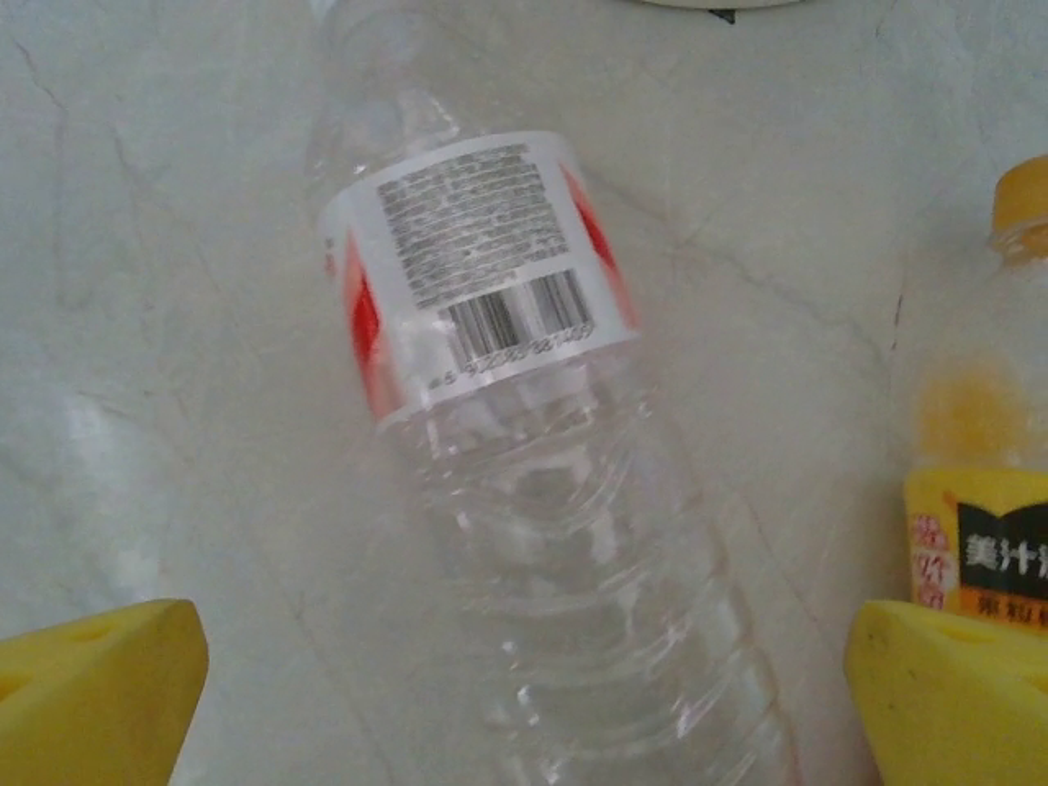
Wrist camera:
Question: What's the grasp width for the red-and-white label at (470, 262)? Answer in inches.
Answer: ~2.2 inches

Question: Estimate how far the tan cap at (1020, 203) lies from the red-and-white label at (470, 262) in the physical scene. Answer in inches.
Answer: ~5.5 inches

